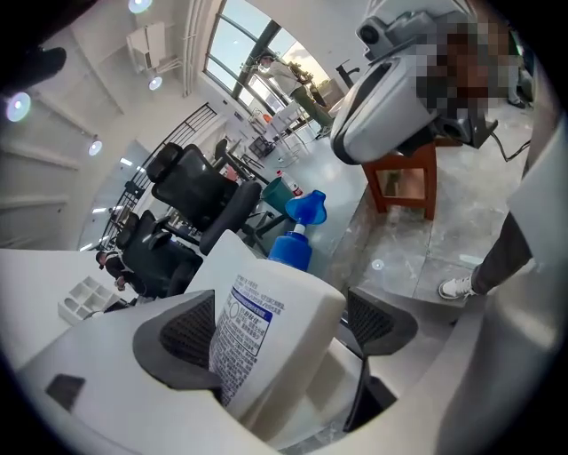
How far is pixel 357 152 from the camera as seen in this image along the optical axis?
0.232ft

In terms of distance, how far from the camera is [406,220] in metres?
0.743

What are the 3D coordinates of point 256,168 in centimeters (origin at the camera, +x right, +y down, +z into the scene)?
(-83.9, -182.7, 402.9)

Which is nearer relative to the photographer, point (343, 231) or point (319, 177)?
point (343, 231)

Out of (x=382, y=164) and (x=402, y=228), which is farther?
(x=402, y=228)

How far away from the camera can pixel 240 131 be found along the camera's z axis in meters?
5.432

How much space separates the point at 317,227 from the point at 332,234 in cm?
14.9

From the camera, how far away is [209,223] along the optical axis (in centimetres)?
100.3

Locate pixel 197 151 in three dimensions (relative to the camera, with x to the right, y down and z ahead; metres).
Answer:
(-0.698, -0.603, 0.894)

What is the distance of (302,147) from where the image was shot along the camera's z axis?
7.935 ft

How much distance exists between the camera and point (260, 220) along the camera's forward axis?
126.2cm

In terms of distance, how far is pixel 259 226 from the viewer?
1200mm

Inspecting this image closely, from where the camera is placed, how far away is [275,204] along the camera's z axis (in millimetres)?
1065

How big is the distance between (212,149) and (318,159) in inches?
265.59

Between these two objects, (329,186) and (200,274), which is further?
(329,186)

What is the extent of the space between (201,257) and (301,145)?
2.781m

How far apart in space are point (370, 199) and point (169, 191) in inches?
58.62

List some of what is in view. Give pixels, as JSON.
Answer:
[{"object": "bottle", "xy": [265, 319]}]
